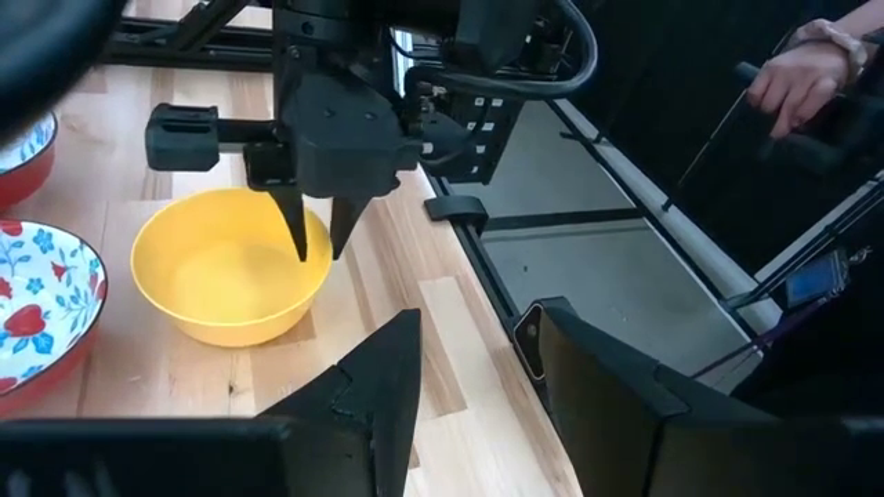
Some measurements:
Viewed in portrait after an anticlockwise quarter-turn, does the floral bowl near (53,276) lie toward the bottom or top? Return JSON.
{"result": "bottom"}
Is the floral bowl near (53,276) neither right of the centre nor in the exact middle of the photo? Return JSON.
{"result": "yes"}
